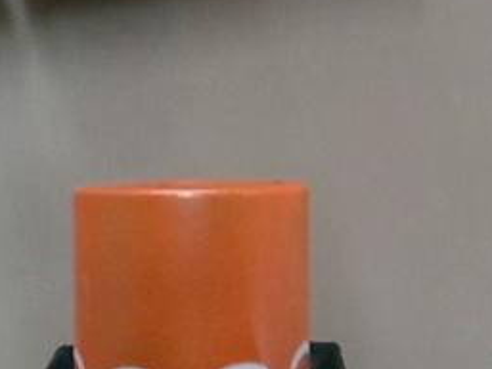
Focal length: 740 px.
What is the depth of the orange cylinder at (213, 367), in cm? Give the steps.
Real span: about 4.1 cm
Opposite edges: (77, 367), (309, 367)
Apparent span = 309 - 77 = 232 px
Distance from the camera = focal length * real span / apparent span = 740 * 4.1 / 232 = 13.1 cm
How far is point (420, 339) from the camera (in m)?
0.32
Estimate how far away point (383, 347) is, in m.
0.32
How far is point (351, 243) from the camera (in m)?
0.32
